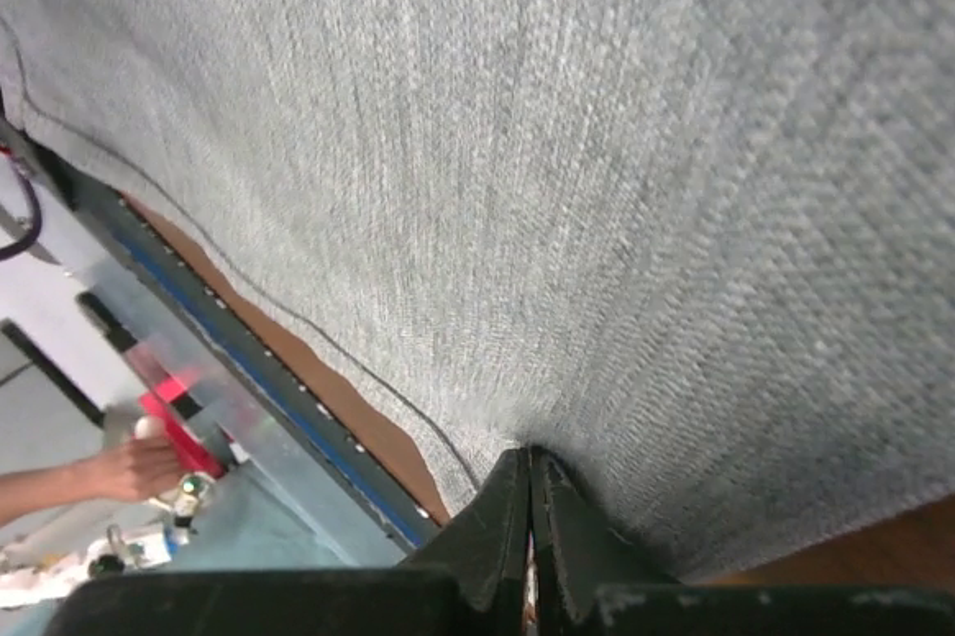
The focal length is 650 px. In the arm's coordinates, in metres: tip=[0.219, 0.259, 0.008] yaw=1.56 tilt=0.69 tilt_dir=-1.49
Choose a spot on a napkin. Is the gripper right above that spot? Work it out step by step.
Napkin: at (739, 227)
Where the gripper would land: (532, 461)
Gap right in the picture ≈ 0.031 m
Gap up in the picture ≈ 0.085 m
Picture right, in the arm's axes = (cos(yaw), sin(yaw)) = (cos(1.56), sin(1.56)) = (0.011, 1.000)
Picture up, in the arm's axes = (-sin(yaw), cos(yaw)) = (-1.000, 0.011)
Move = gap right · picture right + gap up · picture up = 0.031 · (0.011, 1.000) + 0.085 · (-1.000, 0.011) = (-0.085, 0.032) m
Goal = tip + move = (0.219, 0.259) + (-0.085, 0.032) = (0.134, 0.291) m
Distance to move = √((-0.085)² + 0.032²) = 0.091 m
Lined up (within 0.02 m)? 0.091 ≥ 0.02, so no
